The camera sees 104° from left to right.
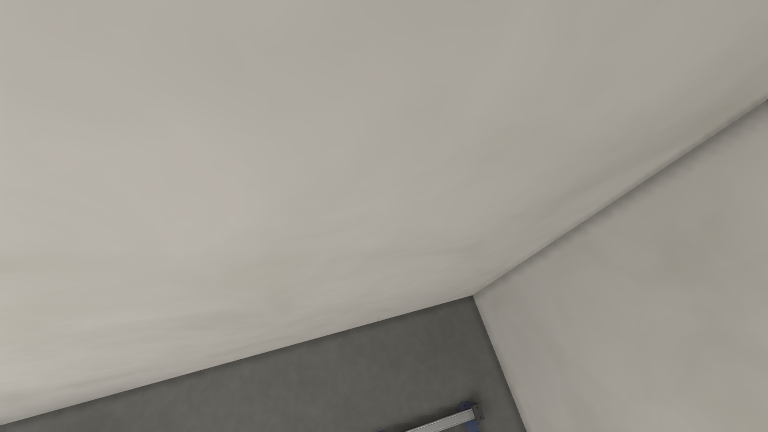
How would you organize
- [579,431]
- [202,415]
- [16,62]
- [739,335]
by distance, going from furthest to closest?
[202,415] > [579,431] > [739,335] > [16,62]

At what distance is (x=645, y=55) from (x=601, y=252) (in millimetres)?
699

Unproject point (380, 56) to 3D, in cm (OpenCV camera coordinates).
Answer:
(-0.3, -12.6, 23.7)

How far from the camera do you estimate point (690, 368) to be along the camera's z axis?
2.275 feet

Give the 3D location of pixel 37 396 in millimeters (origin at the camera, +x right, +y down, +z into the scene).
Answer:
(-1169, 609, 1012)

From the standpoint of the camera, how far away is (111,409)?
1.394 meters

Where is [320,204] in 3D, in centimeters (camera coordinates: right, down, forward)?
(-8.7, -1.6, 41.0)

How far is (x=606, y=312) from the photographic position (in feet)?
2.907

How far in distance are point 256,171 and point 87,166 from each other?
0.132m

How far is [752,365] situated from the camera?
584 millimetres

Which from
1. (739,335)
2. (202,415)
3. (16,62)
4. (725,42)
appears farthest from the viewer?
(202,415)

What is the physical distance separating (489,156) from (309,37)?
0.291 m

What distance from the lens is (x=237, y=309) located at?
0.742 m

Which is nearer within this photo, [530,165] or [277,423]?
[530,165]

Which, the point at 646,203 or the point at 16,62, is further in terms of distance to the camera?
the point at 646,203

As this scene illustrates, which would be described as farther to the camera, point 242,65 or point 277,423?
point 277,423

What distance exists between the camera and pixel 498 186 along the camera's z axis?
0.514 metres

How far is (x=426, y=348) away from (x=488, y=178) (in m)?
1.382

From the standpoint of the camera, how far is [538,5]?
9.24 inches

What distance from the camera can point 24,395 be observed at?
94.7cm

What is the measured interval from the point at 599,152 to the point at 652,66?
18.4 centimetres

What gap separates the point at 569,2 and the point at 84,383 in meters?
1.603

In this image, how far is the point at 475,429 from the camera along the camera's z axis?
4.781 feet
